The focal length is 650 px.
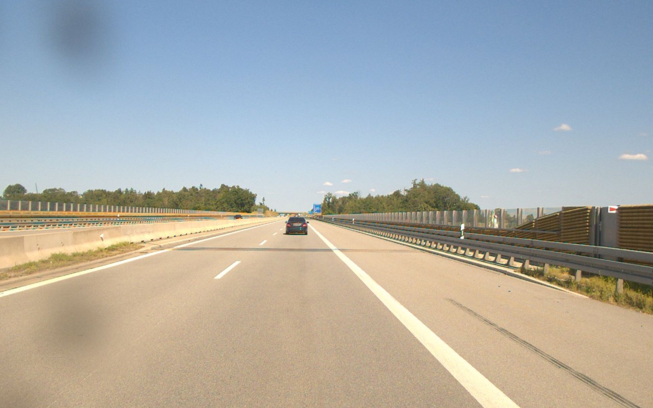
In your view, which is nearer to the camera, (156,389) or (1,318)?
(156,389)

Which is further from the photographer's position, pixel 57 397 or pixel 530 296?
pixel 530 296

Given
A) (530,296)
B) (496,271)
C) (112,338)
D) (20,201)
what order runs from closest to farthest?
(112,338) → (530,296) → (496,271) → (20,201)

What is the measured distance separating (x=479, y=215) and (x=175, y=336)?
22.9 meters

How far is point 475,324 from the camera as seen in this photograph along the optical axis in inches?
368

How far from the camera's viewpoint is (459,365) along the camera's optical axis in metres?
6.80

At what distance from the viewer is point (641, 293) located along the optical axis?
13.6 meters

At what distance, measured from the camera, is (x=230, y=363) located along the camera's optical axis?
6803 millimetres

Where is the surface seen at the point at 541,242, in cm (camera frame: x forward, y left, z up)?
(1776, -581, -100)

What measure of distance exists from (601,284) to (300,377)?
34.1ft

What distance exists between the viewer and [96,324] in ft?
29.9

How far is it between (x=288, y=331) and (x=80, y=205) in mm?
62559

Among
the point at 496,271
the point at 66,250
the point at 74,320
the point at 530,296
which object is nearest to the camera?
the point at 74,320

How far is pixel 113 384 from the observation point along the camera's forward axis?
5.84 m

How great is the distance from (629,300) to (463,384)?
734 cm

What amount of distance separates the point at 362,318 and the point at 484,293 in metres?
4.19

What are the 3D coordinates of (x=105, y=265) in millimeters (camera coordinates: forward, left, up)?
(19532, 6646, -1771)

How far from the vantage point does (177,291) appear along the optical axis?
1324 cm

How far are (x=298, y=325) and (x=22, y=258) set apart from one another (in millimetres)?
11296

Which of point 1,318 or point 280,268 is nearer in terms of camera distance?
point 1,318

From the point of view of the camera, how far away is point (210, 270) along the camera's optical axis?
719 inches

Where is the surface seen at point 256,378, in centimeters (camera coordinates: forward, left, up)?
(607, 65, -155)

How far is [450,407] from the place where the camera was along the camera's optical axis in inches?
211
